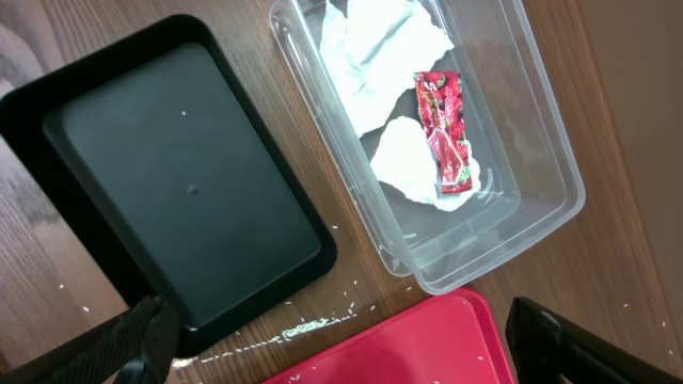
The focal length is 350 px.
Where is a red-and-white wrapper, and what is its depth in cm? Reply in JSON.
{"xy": [443, 134], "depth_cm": 37.4}
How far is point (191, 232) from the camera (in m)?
0.346
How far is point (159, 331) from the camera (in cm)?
8.7
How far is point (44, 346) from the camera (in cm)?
32.7
